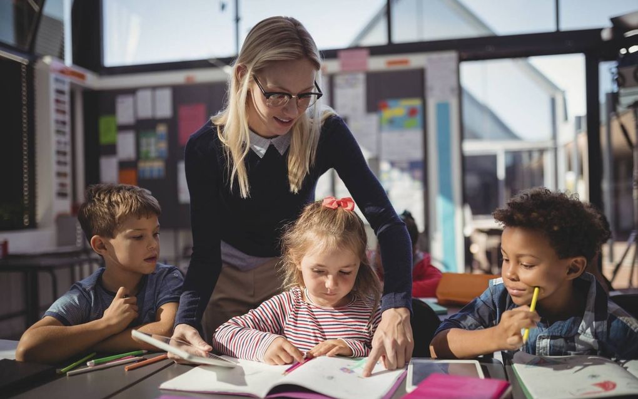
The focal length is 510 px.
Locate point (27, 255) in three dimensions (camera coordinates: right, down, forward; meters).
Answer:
(-1.91, 0.37, 3.31)

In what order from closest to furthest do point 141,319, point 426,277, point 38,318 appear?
point 141,319 < point 426,277 < point 38,318

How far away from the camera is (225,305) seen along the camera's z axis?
4.75 feet

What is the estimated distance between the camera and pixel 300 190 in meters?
1.36

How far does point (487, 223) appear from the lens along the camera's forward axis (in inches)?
172

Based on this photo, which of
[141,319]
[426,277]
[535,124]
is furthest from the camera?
[535,124]

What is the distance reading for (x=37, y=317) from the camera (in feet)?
10.1

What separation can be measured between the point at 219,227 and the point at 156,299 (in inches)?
10.2

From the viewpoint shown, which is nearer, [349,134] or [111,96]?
[349,134]

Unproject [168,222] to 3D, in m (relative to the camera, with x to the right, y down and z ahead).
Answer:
(-1.34, 0.20, 4.49)

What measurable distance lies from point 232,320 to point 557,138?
424 cm

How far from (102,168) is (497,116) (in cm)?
365

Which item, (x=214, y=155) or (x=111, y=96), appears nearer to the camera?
(x=214, y=155)

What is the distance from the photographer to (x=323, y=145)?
52.7 inches

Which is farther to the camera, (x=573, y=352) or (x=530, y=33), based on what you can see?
(x=530, y=33)

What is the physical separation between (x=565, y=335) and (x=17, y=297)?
3.79m

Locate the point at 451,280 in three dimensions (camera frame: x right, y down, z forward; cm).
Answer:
(47, 29, 181)

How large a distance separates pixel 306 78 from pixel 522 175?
4080 mm

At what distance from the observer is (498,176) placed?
4648 millimetres

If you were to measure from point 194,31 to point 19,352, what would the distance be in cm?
395

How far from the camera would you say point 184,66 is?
14.8ft

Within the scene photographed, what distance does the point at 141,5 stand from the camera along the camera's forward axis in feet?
15.5

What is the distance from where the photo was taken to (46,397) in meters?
0.90
